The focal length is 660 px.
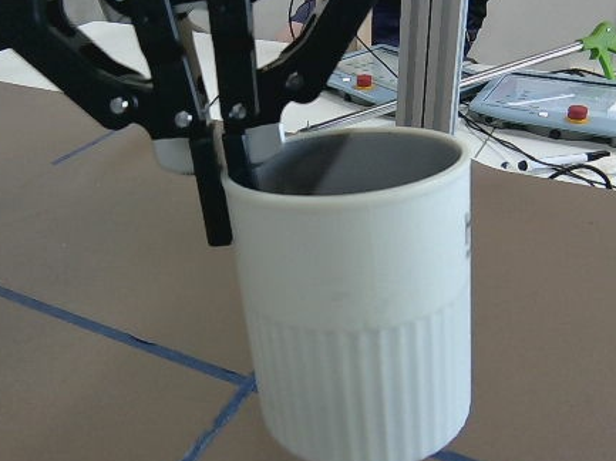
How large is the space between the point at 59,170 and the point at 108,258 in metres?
0.22

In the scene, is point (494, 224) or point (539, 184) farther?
point (539, 184)

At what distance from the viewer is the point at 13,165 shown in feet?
2.55

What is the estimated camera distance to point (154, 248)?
61.1 cm

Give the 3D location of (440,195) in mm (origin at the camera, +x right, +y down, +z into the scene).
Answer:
(41, -11, 203)

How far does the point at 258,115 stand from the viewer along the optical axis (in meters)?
0.20

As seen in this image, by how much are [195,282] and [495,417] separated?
266mm

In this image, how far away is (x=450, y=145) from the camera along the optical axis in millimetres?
231

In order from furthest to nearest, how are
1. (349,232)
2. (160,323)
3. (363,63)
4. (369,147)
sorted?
(363,63), (160,323), (369,147), (349,232)

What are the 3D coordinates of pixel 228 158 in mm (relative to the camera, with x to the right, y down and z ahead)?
(-26, -23, 211)

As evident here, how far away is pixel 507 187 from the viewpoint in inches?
27.39

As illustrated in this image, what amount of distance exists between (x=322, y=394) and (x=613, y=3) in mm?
2422

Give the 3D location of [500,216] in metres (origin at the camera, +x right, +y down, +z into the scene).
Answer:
(0.187, -0.013, 0.642)

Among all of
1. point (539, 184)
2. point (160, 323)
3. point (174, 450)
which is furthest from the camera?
point (539, 184)

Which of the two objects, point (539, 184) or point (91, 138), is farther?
point (91, 138)

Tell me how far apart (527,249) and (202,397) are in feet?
1.04

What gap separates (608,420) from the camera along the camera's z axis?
42.5 centimetres

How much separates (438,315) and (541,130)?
0.89 meters

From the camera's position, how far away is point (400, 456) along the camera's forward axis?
23.5 cm

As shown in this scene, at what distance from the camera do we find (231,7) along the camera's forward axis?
0.19m

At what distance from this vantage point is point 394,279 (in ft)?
0.68

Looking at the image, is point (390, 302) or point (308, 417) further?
point (308, 417)
